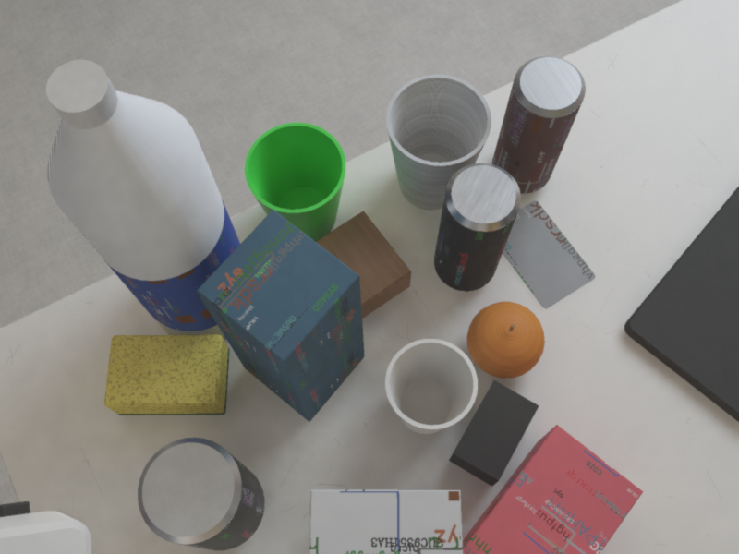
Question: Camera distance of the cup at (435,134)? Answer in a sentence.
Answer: The distance between the lens and the cup at (435,134) is 706 millimetres.

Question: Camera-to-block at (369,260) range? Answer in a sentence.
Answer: Along the camera's viewing axis, the block at (369,260) is 661 millimetres out.

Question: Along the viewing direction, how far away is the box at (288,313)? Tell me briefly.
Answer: The depth at the box at (288,313) is 484 millimetres.

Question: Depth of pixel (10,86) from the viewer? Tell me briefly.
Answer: Along the camera's viewing axis, pixel (10,86) is 1476 millimetres out.

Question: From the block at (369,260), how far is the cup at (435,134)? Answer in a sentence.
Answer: In the real scene, the block at (369,260) and the cup at (435,134) are separated by 131 millimetres, point to point.

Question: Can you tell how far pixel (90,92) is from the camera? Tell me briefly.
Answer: Measured from the camera, pixel (90,92) is 398 millimetres away.

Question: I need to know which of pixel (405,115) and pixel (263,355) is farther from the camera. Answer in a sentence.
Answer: Comparing pixel (405,115) with pixel (263,355), the object at greater depth is pixel (405,115).

